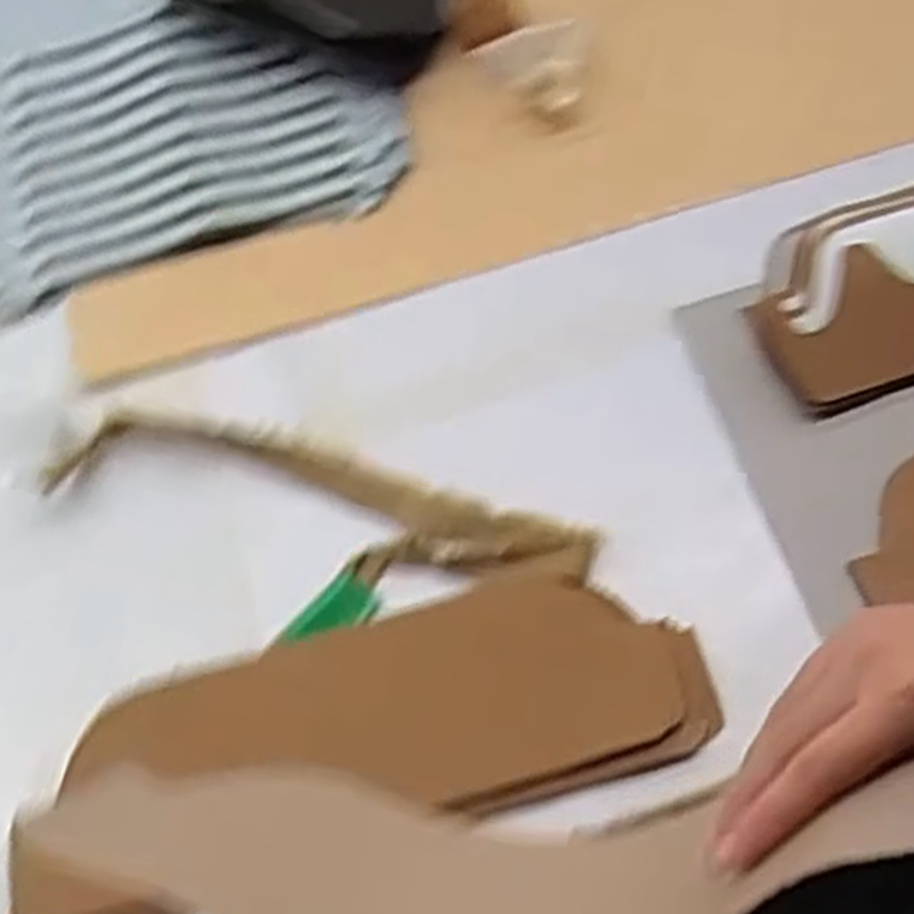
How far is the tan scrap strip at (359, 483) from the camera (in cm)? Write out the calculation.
Edges: (75, 441), (588, 571)
True span: about 37.8 cm
Span in pixels = sqrt((588 - 75)^2 + (571 - 441)^2) = 529 px
Focal length: about 1170 px
Distance = focal length * true span / span in pixels = 1170 * 37.8 / 529 = 83.6 cm
